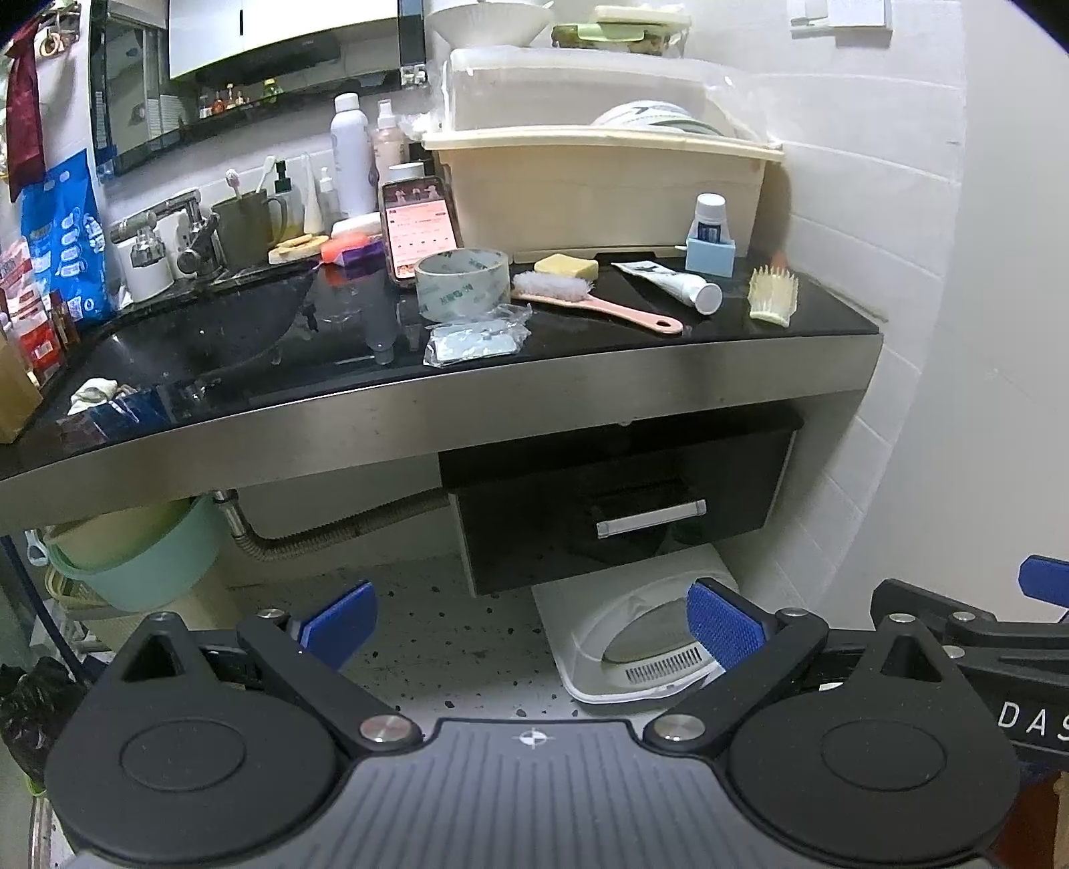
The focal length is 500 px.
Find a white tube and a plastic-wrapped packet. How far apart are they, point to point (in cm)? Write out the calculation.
White tube: at (692, 291), depth ≈ 40.5 cm
Plastic-wrapped packet: at (499, 333), depth ≈ 37.7 cm
Offset in the image plane ≈ 17.4 cm
Depth offset = 40.5 - 37.7 = 2.8 cm
Total distance = √(offset in the image plane² + depth offset²) = √(17.4² + 2.8²) = 17.6 cm
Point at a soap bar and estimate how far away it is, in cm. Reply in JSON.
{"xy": [558, 263], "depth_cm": 47.2}
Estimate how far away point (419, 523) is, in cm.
113.9
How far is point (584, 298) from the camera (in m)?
0.42
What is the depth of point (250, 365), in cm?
37.8
